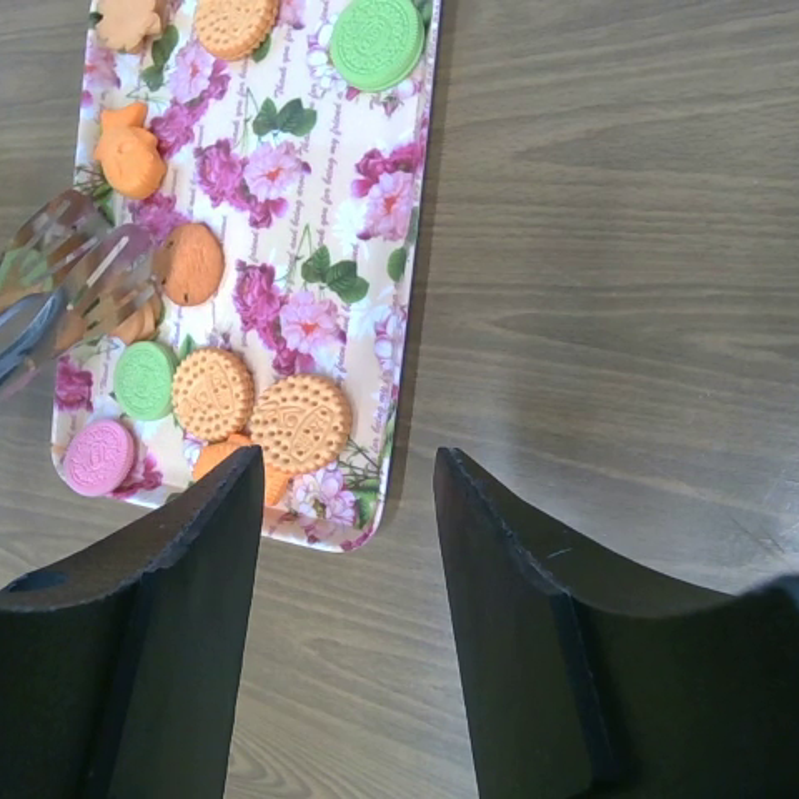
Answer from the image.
Operator: Mirror this picture across its vertical midline: is the pink cookie now left or right of centre?
Robot: right
Operator: If someone blew on the pink cookie from the side facing the middle of the photo, which way would it drift in the image, left or right?
Robot: left
